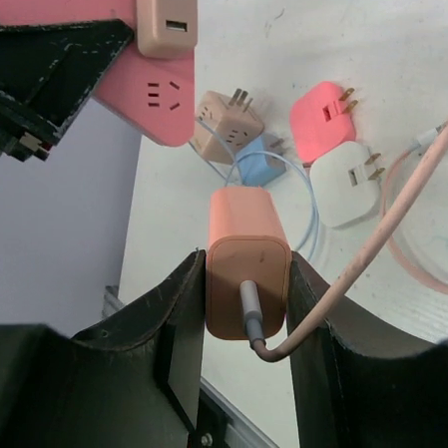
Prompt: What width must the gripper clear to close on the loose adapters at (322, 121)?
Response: 2 inches

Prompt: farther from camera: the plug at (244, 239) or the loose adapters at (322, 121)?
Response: the loose adapters

